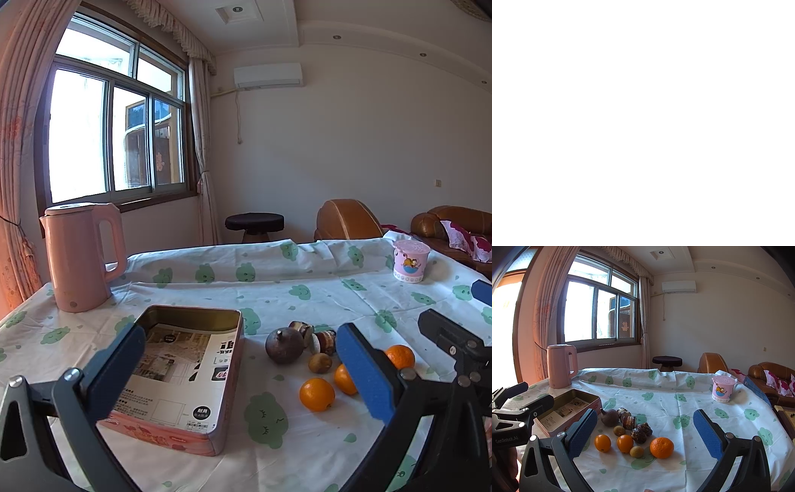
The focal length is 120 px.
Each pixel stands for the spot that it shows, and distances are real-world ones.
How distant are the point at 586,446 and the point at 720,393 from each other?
1.496 feet

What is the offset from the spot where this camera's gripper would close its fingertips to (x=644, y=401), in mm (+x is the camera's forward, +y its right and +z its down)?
(271, -3, 51)

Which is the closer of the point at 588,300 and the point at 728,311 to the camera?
the point at 588,300

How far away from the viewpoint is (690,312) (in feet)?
6.940

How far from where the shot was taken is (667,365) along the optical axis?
215.2cm

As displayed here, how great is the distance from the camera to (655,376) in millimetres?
531

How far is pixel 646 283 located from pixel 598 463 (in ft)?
9.770

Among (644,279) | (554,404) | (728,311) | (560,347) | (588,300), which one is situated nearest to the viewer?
(554,404)

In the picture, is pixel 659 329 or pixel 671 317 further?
pixel 659 329

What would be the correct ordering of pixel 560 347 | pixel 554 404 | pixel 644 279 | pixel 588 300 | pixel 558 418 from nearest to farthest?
pixel 558 418, pixel 554 404, pixel 560 347, pixel 588 300, pixel 644 279

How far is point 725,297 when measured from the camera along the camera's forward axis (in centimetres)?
161.8

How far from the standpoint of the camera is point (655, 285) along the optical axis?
7.293 feet

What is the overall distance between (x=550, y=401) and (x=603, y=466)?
0.501 feet

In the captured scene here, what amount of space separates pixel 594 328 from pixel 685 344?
1843 millimetres

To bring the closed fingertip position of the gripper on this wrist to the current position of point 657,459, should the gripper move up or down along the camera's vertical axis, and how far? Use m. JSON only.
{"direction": "down", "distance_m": 0.126}

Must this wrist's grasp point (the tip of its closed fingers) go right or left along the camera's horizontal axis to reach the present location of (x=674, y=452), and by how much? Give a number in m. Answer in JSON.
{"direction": "right", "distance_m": 0.060}

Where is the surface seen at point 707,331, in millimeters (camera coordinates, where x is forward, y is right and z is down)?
(2071, 1330, -937)

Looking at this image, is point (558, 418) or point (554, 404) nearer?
point (558, 418)

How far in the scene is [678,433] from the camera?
0.250 meters

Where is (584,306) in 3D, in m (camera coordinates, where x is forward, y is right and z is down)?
(1.236, -0.842, -0.973)

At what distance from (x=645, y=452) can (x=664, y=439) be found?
0.050m

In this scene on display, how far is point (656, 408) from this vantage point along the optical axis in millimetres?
358

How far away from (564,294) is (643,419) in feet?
4.971

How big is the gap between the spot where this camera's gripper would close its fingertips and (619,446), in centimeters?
13.2

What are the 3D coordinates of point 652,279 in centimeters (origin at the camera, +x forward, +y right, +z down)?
(210.4, 17.7, -234.6)

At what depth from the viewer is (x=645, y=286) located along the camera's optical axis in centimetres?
202.8

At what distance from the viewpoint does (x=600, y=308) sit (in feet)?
4.992
